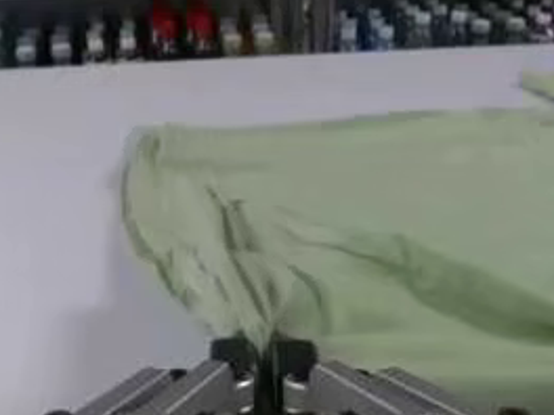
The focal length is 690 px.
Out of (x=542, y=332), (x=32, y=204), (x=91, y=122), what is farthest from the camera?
(x=91, y=122)

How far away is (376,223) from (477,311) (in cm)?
9.2

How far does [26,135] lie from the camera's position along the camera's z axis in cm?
51.3

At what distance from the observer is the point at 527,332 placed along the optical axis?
32.1cm

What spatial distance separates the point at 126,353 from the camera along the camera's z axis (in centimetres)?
32.3

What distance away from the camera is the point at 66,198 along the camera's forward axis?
43.9 centimetres

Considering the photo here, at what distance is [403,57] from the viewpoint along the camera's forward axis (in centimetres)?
67.1

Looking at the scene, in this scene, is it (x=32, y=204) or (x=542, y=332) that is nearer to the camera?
(x=542, y=332)

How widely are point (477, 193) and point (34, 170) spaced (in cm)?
29.5

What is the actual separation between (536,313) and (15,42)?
4.574ft

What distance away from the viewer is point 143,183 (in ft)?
1.38

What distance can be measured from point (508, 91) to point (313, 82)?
0.17 metres

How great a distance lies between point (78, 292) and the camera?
0.36 meters

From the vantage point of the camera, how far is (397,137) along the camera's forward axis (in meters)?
0.49

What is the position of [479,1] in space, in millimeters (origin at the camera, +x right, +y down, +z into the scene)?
(484, -498, 1691)

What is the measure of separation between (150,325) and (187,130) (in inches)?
7.56

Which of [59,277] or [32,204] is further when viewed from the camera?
[32,204]

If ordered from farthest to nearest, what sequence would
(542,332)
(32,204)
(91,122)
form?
(91,122), (32,204), (542,332)

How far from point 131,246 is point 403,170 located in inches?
7.26

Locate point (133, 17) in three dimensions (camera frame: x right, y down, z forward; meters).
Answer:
(-0.332, -0.436, 1.557)

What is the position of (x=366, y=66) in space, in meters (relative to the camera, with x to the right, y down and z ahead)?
(0.082, -0.132, 0.649)

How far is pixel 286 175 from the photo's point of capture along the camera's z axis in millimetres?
442
